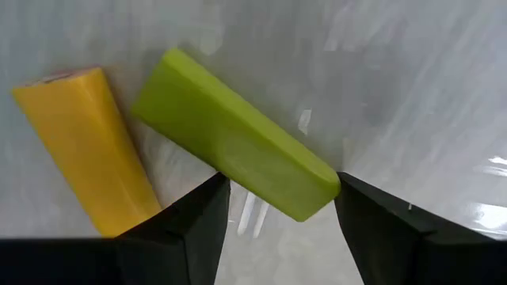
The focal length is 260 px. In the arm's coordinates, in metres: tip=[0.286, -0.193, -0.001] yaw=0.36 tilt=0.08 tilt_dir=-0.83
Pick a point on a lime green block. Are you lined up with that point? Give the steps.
Lime green block: at (187, 104)
Spot straight below the gripper: (278, 186)
Error right in the picture ≈ -0.033 m
Error up in the picture ≈ 0.039 m
Picture right, in the arm's axes = (cos(yaw), sin(yaw)) = (cos(0.36), sin(0.36)) = (0.936, 0.352)
Picture up, in the arm's axes = (-sin(yaw), cos(yaw)) = (-0.352, 0.936)
Move = error right × picture right + error up × picture up = -0.033 × (0.936, 0.352) + 0.039 × (-0.352, 0.936) = (-0.045, 0.025) m
New position = tip + move = (0.286, -0.193) + (-0.045, 0.025) = (0.241, -0.168) m
Distance to move = √((-0.045)² + 0.025²) = 0.051 m
Lined up (within 0.02 m)? 0.051 ≥ 0.02, so no
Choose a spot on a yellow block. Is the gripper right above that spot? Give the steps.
Yellow block: at (66, 103)
Spot straight below the gripper: (278, 186)
Error right in the picture ≈ -0.073 m
Error up in the picture ≈ 0.040 m
Picture right, in the arm's axes = (cos(yaw), sin(yaw)) = (cos(0.36), sin(0.36)) = (0.936, 0.352)
Picture up, in the arm's axes = (-sin(yaw), cos(yaw)) = (-0.352, 0.936)
Move = error right × picture right + error up × picture up = -0.073 × (0.936, 0.352) + 0.040 × (-0.352, 0.936) = (-0.082, 0.012) m
New position = tip + move = (0.286, -0.193) + (-0.082, 0.012) = (0.204, -0.181) m
Distance to move = √((-0.082)² + 0.012²) = 0.083 m
Lined up (within 0.02 m)? 0.083 ≥ 0.02, so no
